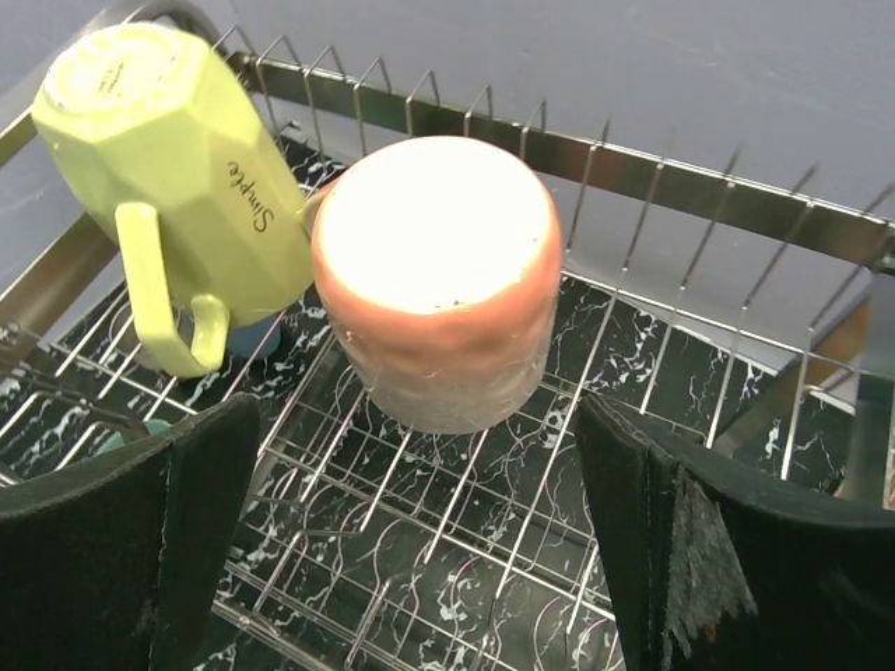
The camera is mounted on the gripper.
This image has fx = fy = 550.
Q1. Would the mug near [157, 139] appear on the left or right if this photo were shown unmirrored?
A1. Left.

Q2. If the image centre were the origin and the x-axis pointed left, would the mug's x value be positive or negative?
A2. Positive.

